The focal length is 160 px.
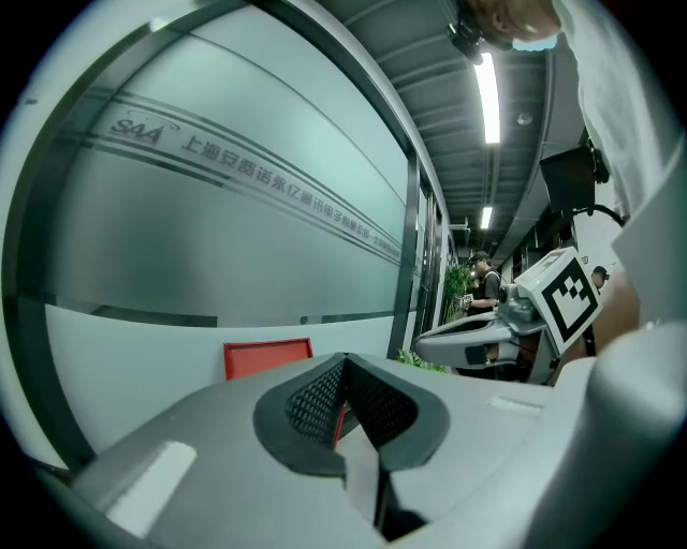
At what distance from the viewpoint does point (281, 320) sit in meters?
0.611

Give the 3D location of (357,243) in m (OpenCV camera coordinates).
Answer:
(0.086, -0.170, 0.938)

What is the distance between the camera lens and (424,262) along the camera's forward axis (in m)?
1.839

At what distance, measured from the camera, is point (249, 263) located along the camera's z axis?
19.96 inches

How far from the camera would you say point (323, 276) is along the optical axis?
30.00 inches

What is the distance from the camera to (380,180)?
3.555 ft

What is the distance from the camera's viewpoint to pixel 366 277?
1.023 m

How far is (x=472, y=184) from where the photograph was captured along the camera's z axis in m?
2.200

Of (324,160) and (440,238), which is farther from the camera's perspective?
(440,238)

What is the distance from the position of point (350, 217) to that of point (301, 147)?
16.98 inches

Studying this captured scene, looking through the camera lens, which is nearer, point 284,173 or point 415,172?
point 284,173

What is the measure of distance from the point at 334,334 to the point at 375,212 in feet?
2.678

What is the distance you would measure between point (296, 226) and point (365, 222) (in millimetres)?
494

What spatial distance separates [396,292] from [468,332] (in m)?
1.311

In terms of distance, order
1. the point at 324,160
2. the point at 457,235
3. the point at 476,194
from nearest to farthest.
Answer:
1. the point at 324,160
2. the point at 476,194
3. the point at 457,235

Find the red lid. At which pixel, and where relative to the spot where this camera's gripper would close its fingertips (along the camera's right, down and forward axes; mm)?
(268, 357), offset (-297, 277, 445)

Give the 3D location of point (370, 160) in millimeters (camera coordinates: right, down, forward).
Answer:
(189, -778, 976)

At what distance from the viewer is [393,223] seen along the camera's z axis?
1.261 m
